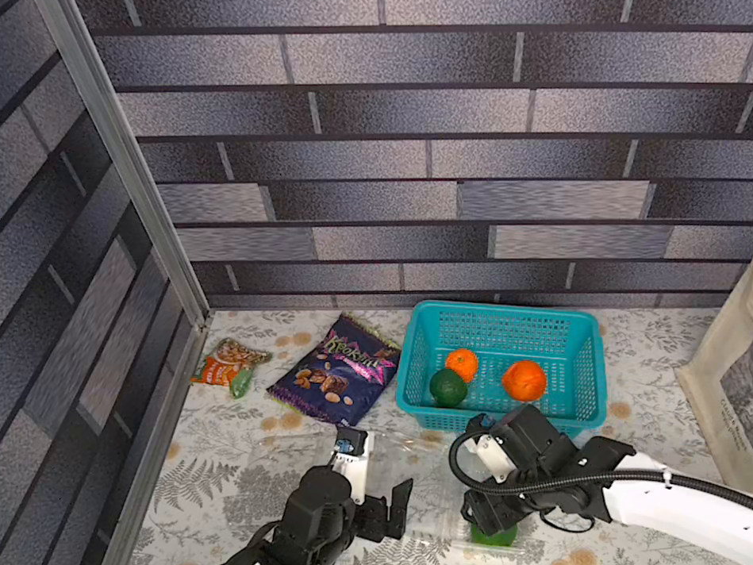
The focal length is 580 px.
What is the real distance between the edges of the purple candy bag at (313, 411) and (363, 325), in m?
0.206
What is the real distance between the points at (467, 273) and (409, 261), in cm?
12.7
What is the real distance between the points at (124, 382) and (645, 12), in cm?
102.3
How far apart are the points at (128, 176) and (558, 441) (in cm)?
86.4
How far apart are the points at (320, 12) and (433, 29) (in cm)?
16.4
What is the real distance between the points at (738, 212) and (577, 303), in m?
0.356
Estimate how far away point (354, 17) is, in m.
0.840
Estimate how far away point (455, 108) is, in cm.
94.6
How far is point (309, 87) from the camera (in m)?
0.904
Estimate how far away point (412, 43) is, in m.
0.869
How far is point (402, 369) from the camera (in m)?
1.015
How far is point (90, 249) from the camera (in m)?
0.899
